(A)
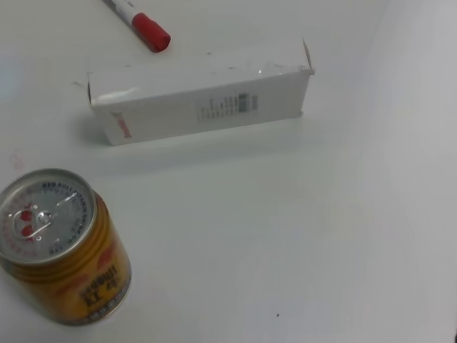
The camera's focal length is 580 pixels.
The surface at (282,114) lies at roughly 46 cm from the camera.
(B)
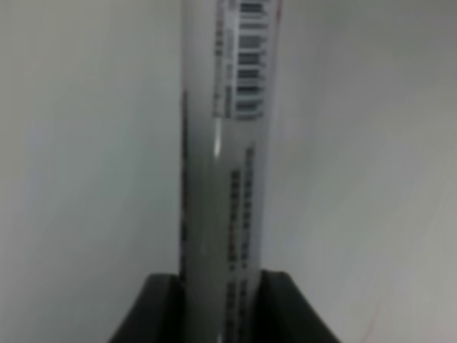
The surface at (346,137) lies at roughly 25 cm from the camera.
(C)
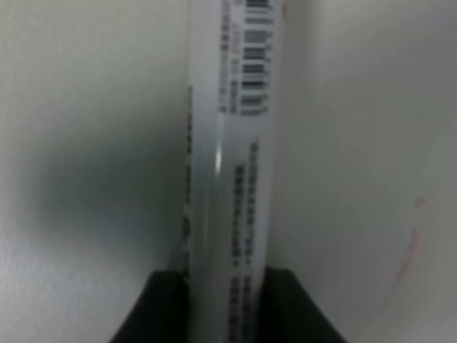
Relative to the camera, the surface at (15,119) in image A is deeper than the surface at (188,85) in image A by 8 cm.
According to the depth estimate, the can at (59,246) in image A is 31 cm from the camera.
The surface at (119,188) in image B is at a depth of 24 cm.
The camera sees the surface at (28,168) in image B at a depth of 23 cm.
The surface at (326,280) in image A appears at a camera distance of 39 cm.
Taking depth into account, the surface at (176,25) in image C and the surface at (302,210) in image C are 5 cm apart.
